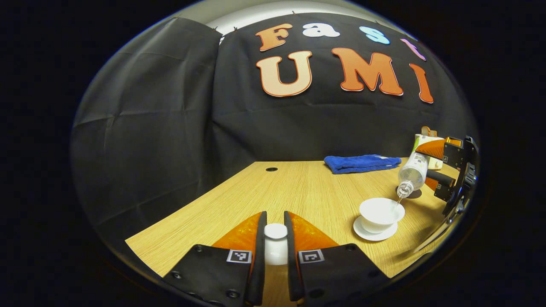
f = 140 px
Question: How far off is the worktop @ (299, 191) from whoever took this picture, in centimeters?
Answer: 38.4 cm

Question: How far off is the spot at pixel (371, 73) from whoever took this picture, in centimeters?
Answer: 41.0 cm

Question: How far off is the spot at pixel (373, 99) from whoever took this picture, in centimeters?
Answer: 46.1 cm

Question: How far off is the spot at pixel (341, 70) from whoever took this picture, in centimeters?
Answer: 47.0 cm

